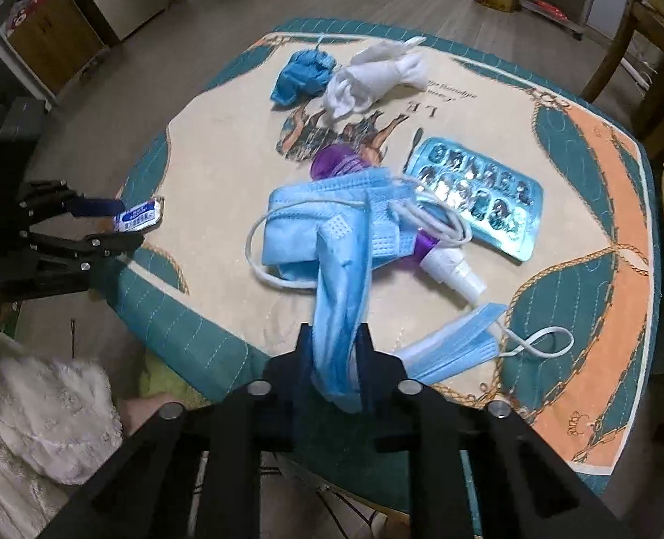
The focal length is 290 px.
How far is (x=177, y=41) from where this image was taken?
2.932ft

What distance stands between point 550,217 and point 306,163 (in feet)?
0.611

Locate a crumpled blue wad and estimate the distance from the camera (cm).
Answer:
(303,77), 20.5 cm

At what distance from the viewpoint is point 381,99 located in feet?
0.709

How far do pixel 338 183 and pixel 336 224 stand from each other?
3.2 cm

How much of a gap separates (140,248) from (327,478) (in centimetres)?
21.8

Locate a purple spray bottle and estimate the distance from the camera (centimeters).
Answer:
[338,161], 16.5 centimeters

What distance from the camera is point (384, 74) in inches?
7.33

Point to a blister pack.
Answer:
(476, 201)

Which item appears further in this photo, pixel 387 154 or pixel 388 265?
pixel 387 154

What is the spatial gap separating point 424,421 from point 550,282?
0.149 metres

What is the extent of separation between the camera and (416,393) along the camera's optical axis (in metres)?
0.075

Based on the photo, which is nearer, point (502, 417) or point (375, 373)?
point (502, 417)

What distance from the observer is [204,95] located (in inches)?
10.06

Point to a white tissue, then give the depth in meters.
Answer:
[375, 79], 0.189 meters

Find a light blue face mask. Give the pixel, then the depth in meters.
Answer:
(338, 258), 0.120 meters

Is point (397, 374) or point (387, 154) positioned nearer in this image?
point (397, 374)

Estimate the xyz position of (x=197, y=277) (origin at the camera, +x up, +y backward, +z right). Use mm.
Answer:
(-6, -184, -93)

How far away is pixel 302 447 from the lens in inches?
5.52

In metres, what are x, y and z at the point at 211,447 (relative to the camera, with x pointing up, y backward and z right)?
(-0.042, -0.054, -0.028)

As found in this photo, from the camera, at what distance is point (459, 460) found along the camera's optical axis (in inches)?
1.95

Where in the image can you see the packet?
[138, 214]

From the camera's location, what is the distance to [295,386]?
0.081 meters
